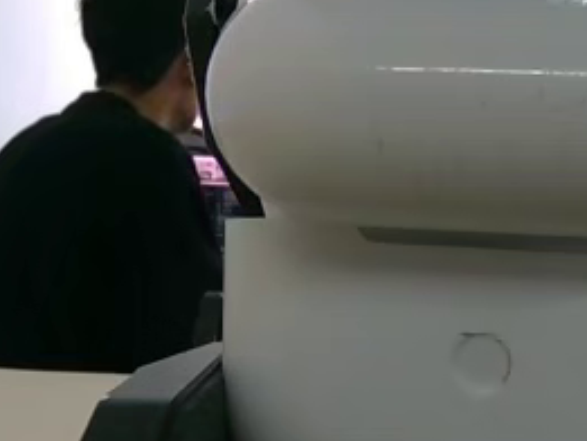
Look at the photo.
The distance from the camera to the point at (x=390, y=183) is 0.077 meters.
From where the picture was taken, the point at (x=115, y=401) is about 0.082 meters away.
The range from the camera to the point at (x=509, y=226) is 0.078 meters.
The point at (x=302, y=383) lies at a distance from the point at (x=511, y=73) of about 0.035 meters.
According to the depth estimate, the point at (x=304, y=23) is 0.079 meters from the camera.
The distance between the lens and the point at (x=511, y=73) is 0.073 meters.
